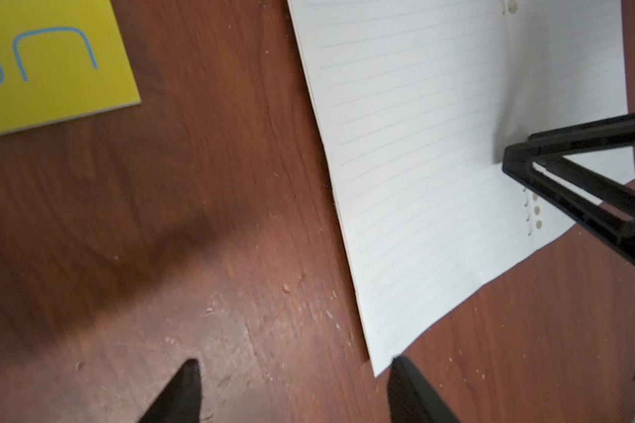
- the notebook at (410, 72) lateral position vs fingertips (cm): right 6
- depth at the notebook at (410, 72) (cm): 17
